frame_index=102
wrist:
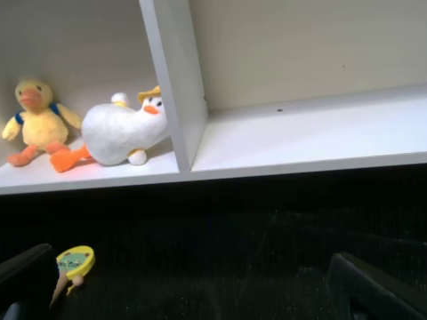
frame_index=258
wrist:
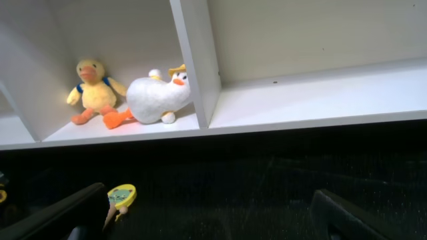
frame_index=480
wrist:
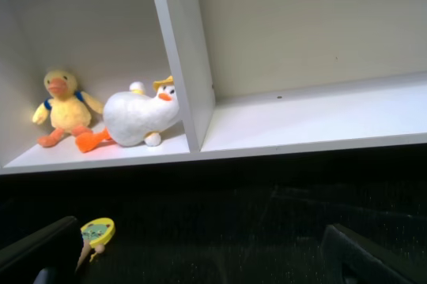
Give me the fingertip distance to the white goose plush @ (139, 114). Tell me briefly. My estimate: 26.5 cm.
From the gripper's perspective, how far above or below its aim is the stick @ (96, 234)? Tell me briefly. 18.7 cm down relative to the gripper axis.
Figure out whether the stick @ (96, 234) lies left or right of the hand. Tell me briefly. Confirmed: left.
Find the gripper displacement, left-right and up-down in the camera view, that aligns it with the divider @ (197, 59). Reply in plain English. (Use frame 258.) 2.7 cm to the left and 0.4 cm up in the end effector's frame.
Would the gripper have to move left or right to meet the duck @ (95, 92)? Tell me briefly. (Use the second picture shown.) Going by the photo, left.
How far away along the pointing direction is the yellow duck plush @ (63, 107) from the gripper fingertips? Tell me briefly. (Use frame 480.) 33.8 cm or so.
